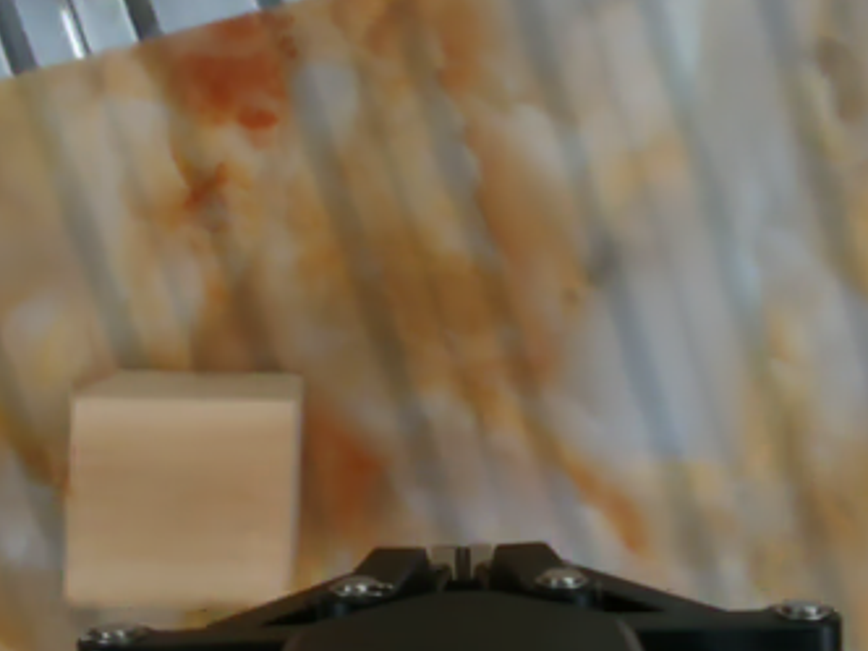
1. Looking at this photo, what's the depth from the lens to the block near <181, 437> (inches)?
approximately 13.3 inches
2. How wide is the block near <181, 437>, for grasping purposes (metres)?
approximately 0.064 metres
